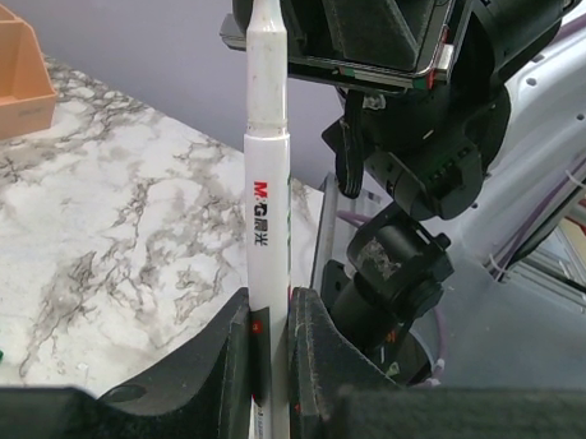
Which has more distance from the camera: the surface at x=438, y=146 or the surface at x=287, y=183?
Farther: the surface at x=438, y=146
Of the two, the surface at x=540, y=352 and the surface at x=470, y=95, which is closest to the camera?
The surface at x=470, y=95 is nearer the lens.
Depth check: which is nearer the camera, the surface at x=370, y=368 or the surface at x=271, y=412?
The surface at x=370, y=368 is closer.
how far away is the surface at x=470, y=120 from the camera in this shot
Around 27.6 cm.
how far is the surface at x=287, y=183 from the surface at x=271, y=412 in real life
Around 5.9 cm, point to point.
